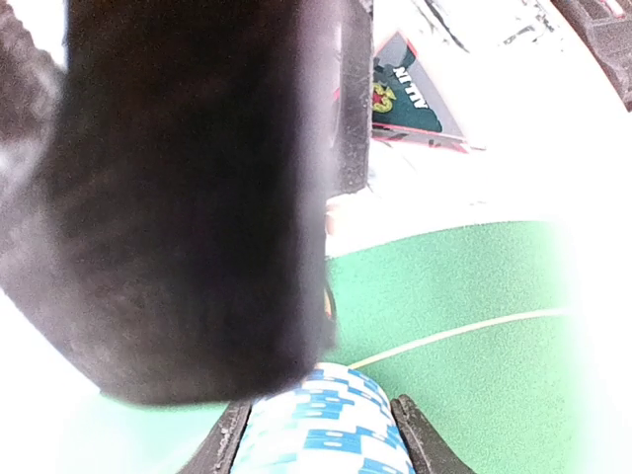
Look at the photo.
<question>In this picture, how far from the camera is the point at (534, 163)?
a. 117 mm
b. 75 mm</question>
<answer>a. 117 mm</answer>
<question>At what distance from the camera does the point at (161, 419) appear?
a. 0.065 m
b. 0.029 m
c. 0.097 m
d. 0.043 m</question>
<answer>c. 0.097 m</answer>
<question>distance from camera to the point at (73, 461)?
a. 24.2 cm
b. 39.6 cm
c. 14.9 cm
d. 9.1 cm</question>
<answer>d. 9.1 cm</answer>
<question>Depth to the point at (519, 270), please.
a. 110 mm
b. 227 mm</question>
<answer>a. 110 mm</answer>
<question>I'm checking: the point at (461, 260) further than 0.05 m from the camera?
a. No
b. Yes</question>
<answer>b. Yes</answer>
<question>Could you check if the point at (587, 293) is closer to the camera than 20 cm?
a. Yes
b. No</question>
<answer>a. Yes</answer>
